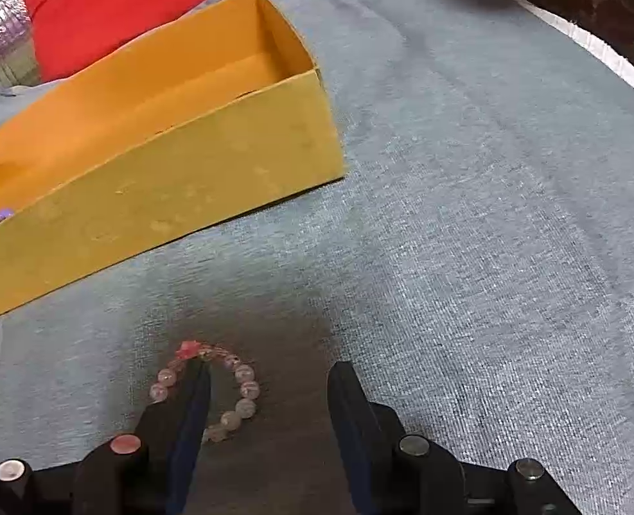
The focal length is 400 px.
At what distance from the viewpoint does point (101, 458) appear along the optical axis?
0.064m

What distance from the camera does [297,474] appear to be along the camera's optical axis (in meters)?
0.126

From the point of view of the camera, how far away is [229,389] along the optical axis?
0.491 ft

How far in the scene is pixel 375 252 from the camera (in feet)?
0.570

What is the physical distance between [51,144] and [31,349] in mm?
233

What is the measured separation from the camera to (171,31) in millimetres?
277

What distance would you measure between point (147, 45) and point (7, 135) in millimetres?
173

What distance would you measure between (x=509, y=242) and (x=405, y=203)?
0.174 feet

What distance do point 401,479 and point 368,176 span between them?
0.508ft

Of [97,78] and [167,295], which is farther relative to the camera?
[97,78]

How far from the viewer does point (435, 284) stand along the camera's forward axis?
15.8 centimetres

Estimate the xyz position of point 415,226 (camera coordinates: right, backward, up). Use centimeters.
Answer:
(4.5, -17.6, 1.4)

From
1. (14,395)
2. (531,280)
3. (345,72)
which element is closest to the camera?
(531,280)

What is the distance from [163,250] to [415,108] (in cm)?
16.8

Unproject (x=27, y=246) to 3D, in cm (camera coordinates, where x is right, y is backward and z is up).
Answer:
(-15.5, -17.1, 0.7)

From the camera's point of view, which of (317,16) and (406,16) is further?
(317,16)

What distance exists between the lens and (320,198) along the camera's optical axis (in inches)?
7.84

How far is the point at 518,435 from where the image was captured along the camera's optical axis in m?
0.117

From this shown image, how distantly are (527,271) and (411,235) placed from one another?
0.180ft

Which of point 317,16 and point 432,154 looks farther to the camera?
point 317,16

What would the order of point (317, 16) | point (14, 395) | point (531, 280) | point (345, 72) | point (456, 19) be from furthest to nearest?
point (317, 16) → point (456, 19) → point (345, 72) → point (14, 395) → point (531, 280)

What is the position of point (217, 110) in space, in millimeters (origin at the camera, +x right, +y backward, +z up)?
(-39, -149, 60)

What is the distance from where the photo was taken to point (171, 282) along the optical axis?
7.39 inches
